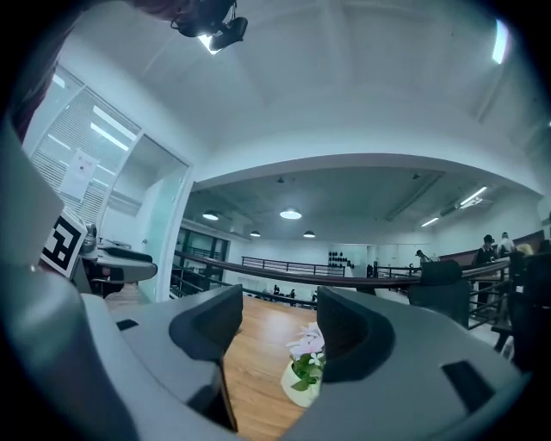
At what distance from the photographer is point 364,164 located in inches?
49.81

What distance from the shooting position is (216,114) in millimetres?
2207

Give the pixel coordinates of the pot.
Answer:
(304,368)

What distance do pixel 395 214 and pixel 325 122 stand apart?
5761 mm

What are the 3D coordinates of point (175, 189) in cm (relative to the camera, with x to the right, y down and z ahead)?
(-176.8, -59.0, 189.4)

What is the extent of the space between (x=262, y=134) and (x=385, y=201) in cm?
496.8

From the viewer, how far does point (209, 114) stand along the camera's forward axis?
2.12 meters

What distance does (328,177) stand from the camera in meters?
3.56

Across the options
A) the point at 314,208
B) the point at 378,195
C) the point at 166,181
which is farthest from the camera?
the point at 314,208

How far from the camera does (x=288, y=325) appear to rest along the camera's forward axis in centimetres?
59.0

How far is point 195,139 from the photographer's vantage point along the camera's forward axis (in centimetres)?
196.1

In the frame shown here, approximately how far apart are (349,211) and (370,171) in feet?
7.98

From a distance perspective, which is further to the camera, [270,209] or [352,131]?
[270,209]

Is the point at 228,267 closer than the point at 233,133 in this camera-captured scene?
Yes

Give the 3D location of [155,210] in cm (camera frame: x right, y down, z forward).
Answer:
(-242.2, -24.7, 203.9)

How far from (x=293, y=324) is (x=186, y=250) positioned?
7.09 metres

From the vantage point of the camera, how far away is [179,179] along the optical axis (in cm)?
192.8

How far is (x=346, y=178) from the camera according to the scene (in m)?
3.49
